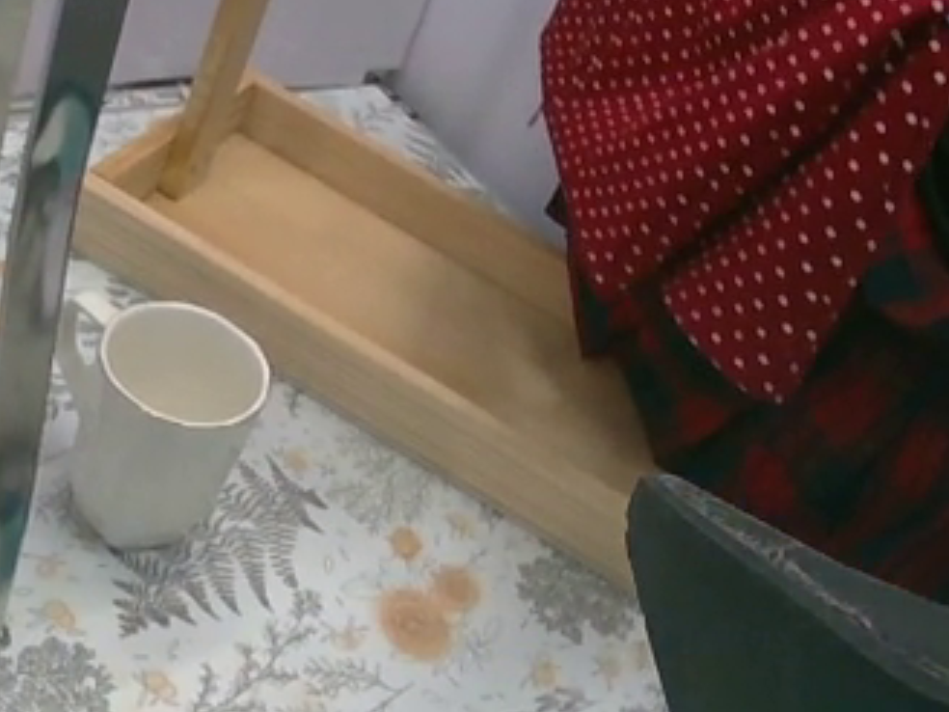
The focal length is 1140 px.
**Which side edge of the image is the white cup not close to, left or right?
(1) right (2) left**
1

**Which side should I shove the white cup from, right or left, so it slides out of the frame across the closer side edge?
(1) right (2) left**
1

